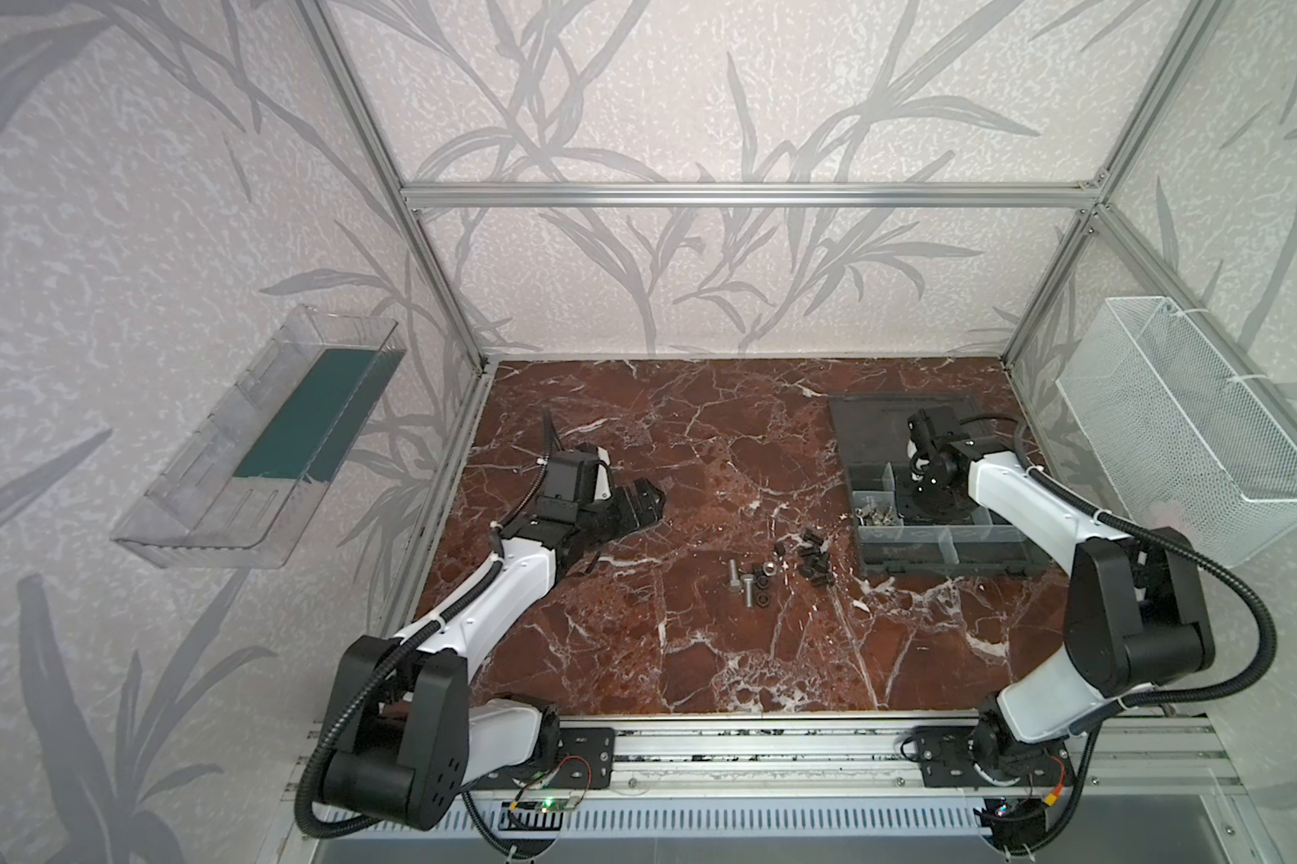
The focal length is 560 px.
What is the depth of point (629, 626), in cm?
86.9
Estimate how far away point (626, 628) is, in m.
0.869
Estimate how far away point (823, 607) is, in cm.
88.9
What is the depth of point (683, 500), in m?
1.019
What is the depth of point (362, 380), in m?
0.700
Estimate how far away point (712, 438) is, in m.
1.102
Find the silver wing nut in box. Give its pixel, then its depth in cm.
(871, 514), 96.4 cm
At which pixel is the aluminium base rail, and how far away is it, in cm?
(713, 749), 77.4 cm
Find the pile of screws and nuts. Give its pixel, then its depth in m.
(755, 591), 0.894 m
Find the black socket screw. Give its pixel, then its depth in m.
(815, 558), 0.932 m
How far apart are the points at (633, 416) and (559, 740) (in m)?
0.593
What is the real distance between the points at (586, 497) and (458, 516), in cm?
41.9
